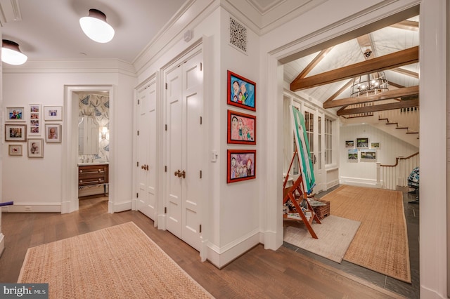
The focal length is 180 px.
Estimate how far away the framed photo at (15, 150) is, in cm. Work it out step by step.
Opposite edges: (8, 150), (22, 150)
Physical size: about 28.4 cm
Size in pixels = 22 - 8 = 14 px
Depth = focal length * physical size / size in pixels = 180 * 28.4 / 14 = 365.1 cm
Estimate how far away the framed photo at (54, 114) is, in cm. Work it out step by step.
Opposite edges: (43, 113), (62, 113)
Physical size: about 37.0 cm
Size in pixels = 62 - 43 = 19 px
Depth = focal length * physical size / size in pixels = 180 * 37.0 / 19 = 350.5 cm
